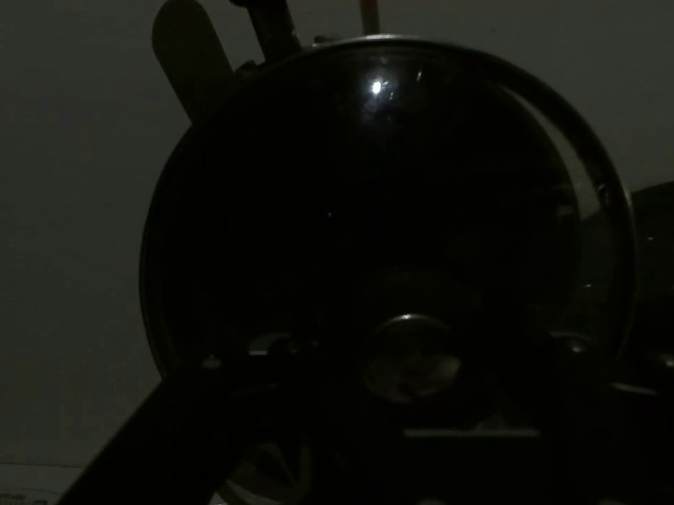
**Question:** Work out how far the spot at (96, 243) is from the camera's viewpoint. Use a full sentence.
**Answer:** The camera is separated from the spot at (96, 243) by 33.1 cm.

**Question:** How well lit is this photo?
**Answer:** Very dark and underexposed

**Question:** Answer this for the image: the single knob at (412, 371) closer to the camera than the spot at (80, 247)? Write 1 for yes and 0 for no.
**Answer:** 1

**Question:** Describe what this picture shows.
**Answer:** A large round object that looks like a glass lid stands upright in front of a plain wall, with the ends of some long utensils showing behind it and dark gripper parts at the bottom.

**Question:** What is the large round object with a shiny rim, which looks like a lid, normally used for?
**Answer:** A lid like that is normally used to cover a pot or pan while cooking.

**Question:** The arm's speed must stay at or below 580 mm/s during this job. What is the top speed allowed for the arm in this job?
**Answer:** 580 mm/s

**Question:** Give me the depth of the spot at (107, 362). Use a full sentence.
**Answer:** The camera sees the spot at (107, 362) at a depth of 36.0 cm.

